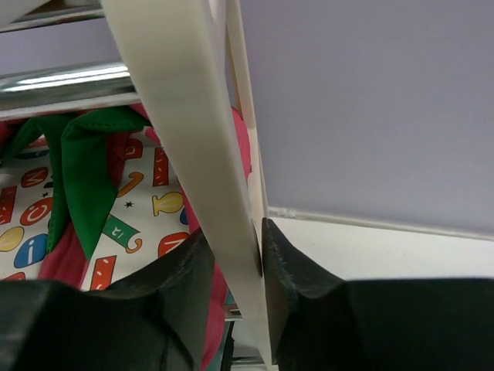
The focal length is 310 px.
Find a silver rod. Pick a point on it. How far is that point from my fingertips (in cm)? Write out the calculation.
Where the fingertips would meet: pixel (237, 227), depth ~ 14.9 cm
Silver rod: pixel (96, 85), depth ~ 7.2 cm
Forward = object depth - fingertip depth = 7.2 - 14.9 = -7.7 cm
Right of the fingertips ~ -3.1 cm
Down from the fingertips ~ -4.3 cm
Straight-line distance = sqrt(forward**2 + right**2 + down**2) = sqrt((-7.7)**2 + (-3.1)**2 + (-4.3)**2) = 9.3 cm
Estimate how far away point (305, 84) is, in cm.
29.6
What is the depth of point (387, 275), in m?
0.375
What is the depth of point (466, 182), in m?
0.335
